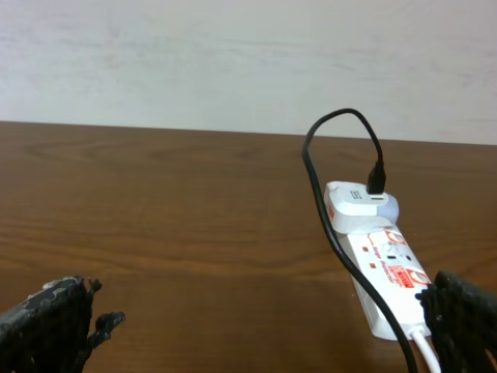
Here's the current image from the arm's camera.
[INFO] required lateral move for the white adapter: right
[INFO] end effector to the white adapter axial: 21.9 centimetres
